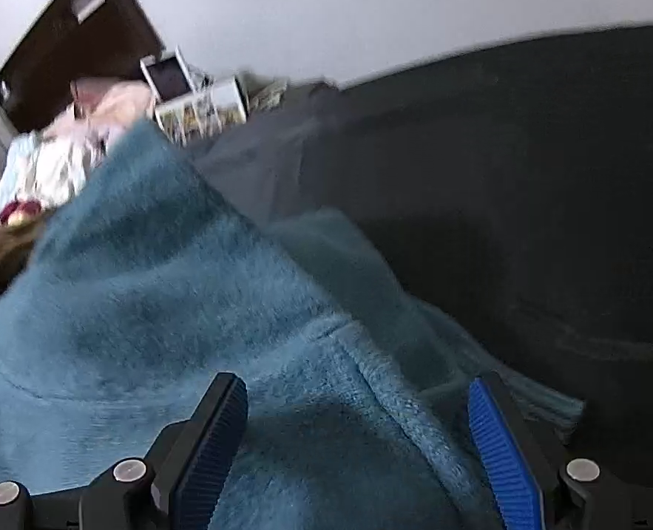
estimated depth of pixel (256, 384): 13.8 centimetres
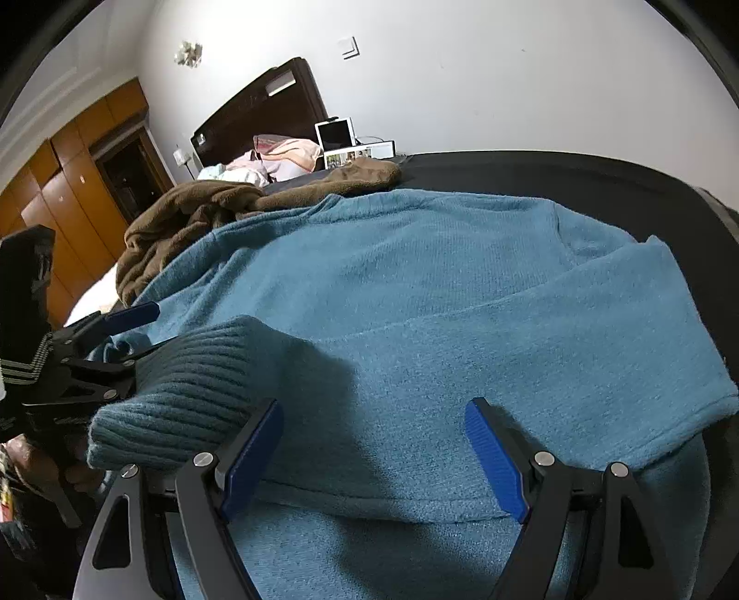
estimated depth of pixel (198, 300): 25.6 centimetres
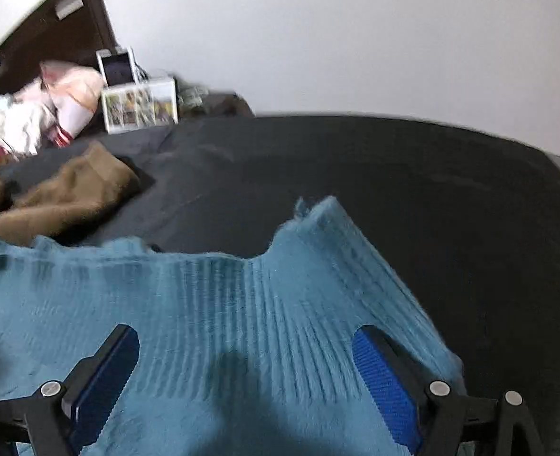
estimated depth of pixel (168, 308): 16.3 centimetres
